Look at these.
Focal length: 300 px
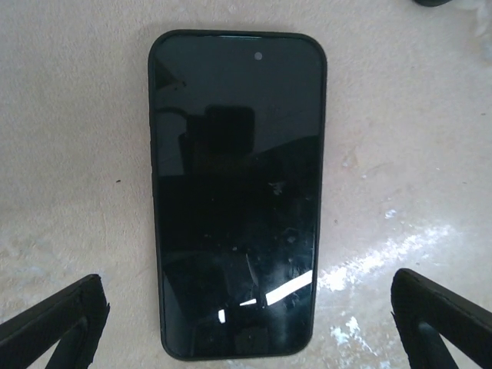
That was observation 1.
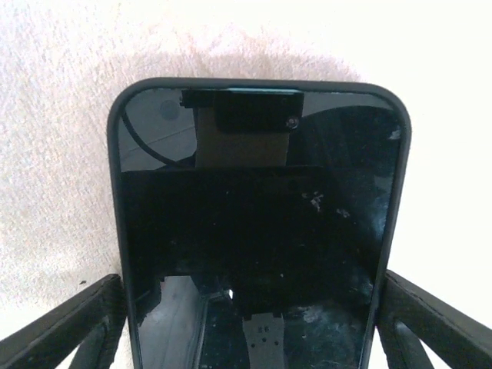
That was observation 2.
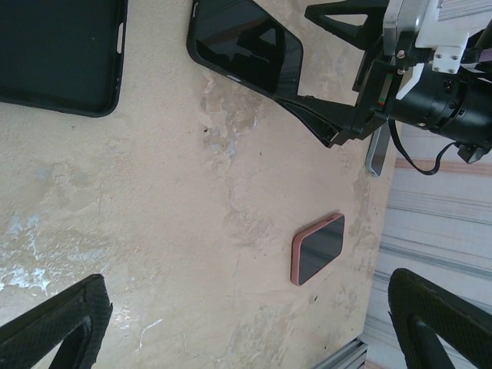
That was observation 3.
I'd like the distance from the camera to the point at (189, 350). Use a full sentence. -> Measured from the camera, the point at (189, 350) is 28.2 cm away.
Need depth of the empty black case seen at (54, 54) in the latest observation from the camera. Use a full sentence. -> The camera depth at the empty black case seen at (54, 54) in the latest observation is 16.7 cm.
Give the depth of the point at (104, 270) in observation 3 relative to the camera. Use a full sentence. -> From where the picture was taken, the point at (104, 270) in observation 3 is about 20.9 cm away.
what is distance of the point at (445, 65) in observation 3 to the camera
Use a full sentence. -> The depth of the point at (445, 65) in observation 3 is 19.8 cm.
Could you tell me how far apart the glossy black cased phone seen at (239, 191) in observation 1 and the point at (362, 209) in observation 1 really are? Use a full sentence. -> The distance separating the glossy black cased phone seen at (239, 191) in observation 1 and the point at (362, 209) in observation 1 is roughly 6.3 cm.
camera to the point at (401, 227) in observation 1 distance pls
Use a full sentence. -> Seen from the camera, the point at (401, 227) in observation 1 lies at a depth of 15.2 cm.
